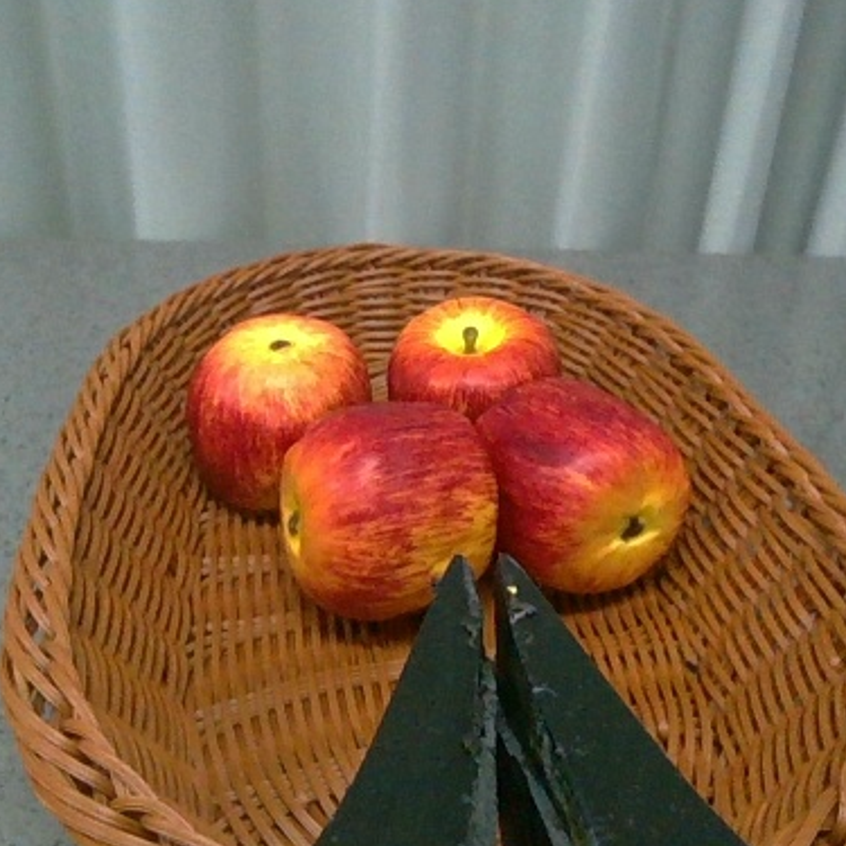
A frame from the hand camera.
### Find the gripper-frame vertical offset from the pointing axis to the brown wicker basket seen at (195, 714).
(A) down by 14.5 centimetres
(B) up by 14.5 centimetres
A

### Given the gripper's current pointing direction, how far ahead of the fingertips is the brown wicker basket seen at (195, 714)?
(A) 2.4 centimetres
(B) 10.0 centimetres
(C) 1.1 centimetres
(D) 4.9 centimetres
B

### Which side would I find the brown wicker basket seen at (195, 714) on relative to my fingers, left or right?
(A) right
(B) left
B

